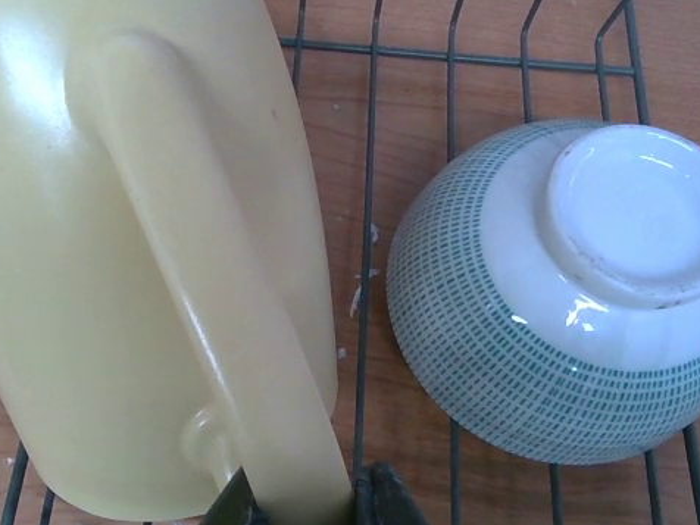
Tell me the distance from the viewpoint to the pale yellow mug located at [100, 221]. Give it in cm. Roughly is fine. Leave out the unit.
8

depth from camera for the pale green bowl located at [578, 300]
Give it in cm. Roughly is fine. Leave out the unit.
15

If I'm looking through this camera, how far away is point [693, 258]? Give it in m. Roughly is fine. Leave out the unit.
0.14

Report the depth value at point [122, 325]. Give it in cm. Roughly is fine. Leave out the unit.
9

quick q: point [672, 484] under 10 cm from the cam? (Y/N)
N

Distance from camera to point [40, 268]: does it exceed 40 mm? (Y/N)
Y

